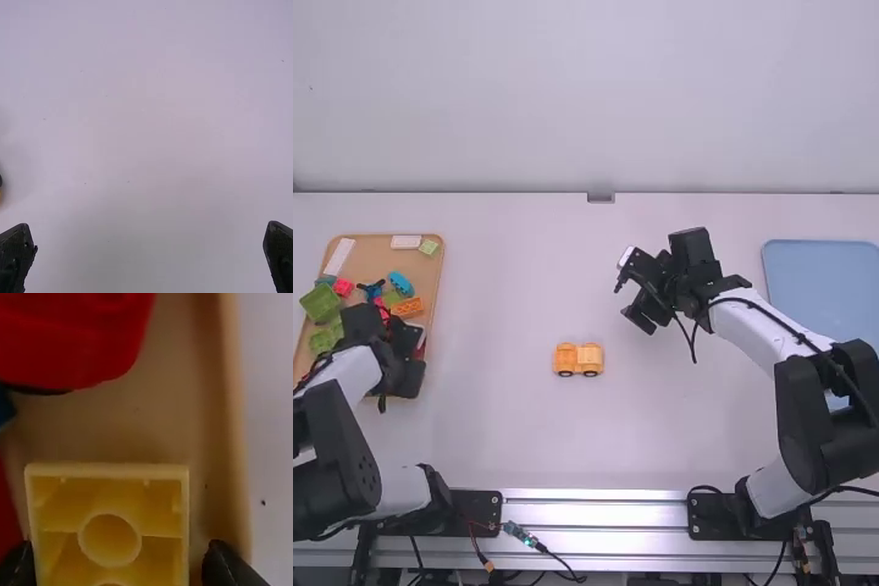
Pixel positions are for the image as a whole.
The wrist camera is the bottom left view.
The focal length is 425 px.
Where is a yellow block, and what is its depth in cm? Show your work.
Position in the image: (164, 555)
Endpoints: (36, 565), (188, 565)
Size in the image = 188 − 36 = 152 px
Actual size ≈ 3.1 cm
Depth = focal length × actual size / size in the image = 425 × 3.1 / 152 = 8.7 cm
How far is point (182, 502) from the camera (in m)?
0.085
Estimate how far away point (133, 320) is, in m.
0.075
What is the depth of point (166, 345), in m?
0.095
